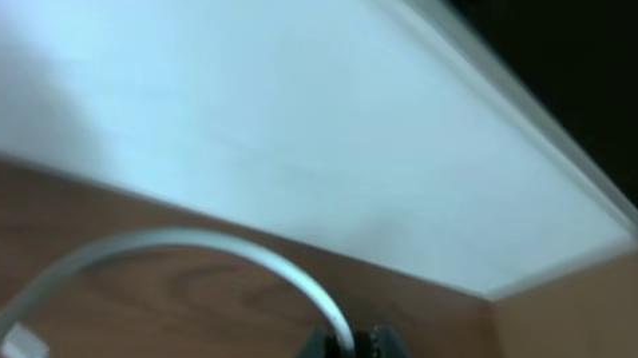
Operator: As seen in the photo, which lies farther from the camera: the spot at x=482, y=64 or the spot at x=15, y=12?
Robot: It would be the spot at x=482, y=64.
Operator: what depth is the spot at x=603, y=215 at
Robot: That's 69.7 centimeters.
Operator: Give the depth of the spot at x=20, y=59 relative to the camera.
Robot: Somewhere near 37.2 centimeters.
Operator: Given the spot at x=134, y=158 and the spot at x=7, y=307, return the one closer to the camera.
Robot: It's the spot at x=7, y=307.
